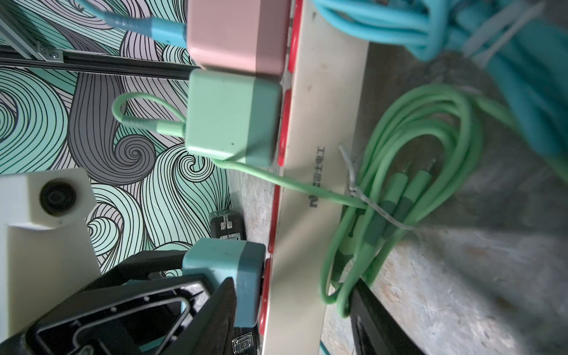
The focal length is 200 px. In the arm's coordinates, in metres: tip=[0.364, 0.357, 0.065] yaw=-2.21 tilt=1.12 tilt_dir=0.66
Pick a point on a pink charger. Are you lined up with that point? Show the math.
Pink charger: at (237, 32)
Where the gripper would land if it went straight down: (290, 288)
Error right in the picture: about -0.023 m
Error up in the picture: about 0.108 m
Picture right, in the arm's axes = (cos(yaw), sin(yaw)) = (cos(-2.21), sin(-2.21)) = (-0.597, -0.803)
Picture up, in the arm's axes = (-sin(yaw), cos(yaw)) = (0.803, -0.597)
Move = error right * picture right + error up * picture up = -0.023 * (-0.597, -0.803) + 0.108 * (0.803, -0.597) = (0.100, -0.046) m
Target = tip + move = (0.364, 0.357) + (0.100, -0.046) = (0.464, 0.311) m
Distance to move = sqrt(0.100^2 + (-0.046)^2) = 0.110 m
Lined up (within 0.02 m)? 0.110 >= 0.02, so no
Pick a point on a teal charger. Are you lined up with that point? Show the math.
Teal charger: at (227, 128)
Where the gripper would land if it went straight down: (290, 288)
Error right in the picture: about -0.028 m
Error up in the picture: about 0.070 m
Picture right, in the arm's axes = (cos(yaw), sin(yaw)) = (cos(-2.21), sin(-2.21)) = (-0.597, -0.803)
Picture up, in the arm's axes = (-sin(yaw), cos(yaw)) = (0.803, -0.597)
Move = error right * picture right + error up * picture up = -0.028 * (-0.597, -0.803) + 0.070 * (0.803, -0.597) = (0.073, -0.019) m
Target = tip + move = (0.364, 0.357) + (0.073, -0.019) = (0.437, 0.338) m
Distance to move = sqrt(0.073^2 + (-0.019)^2) = 0.075 m
Lined up (within 0.02 m)? 0.075 >= 0.02, so no
